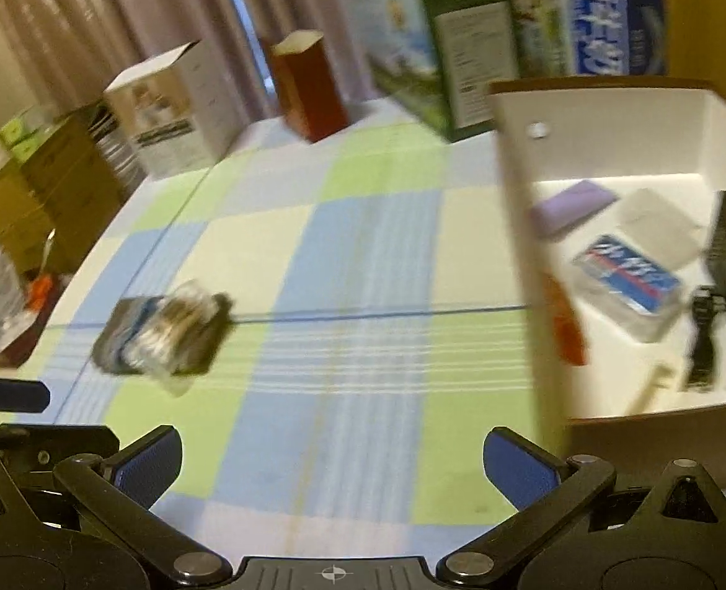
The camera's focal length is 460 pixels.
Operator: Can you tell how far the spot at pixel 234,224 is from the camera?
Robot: 53.6 cm
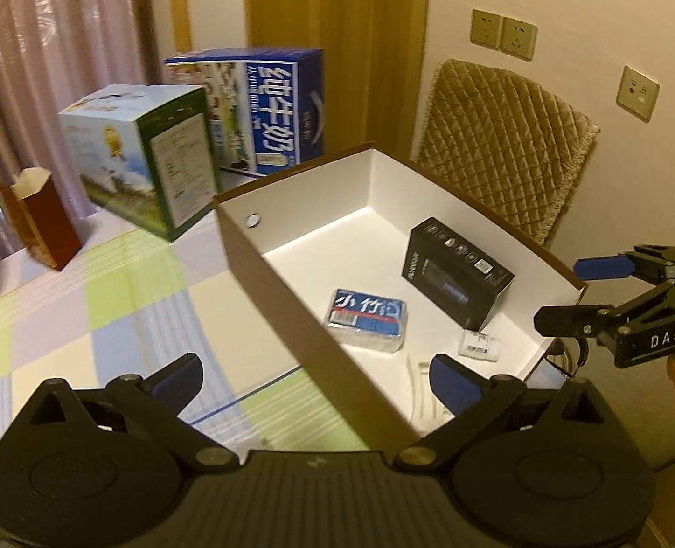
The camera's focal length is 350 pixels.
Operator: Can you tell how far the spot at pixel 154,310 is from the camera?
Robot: 38.8 cm
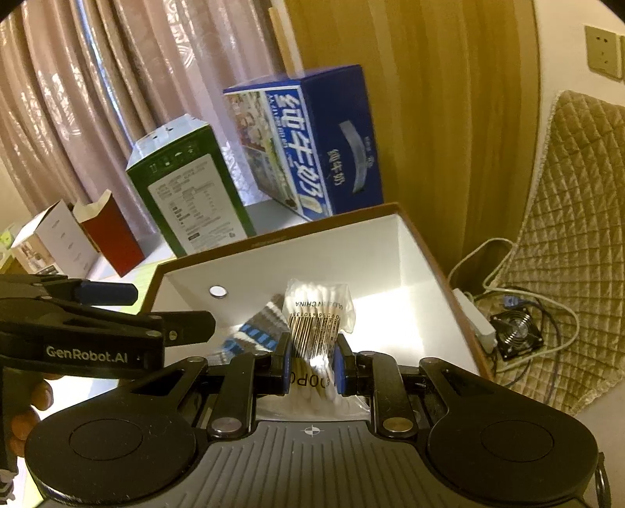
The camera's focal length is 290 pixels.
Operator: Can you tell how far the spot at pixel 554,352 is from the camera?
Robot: 44.3 cm
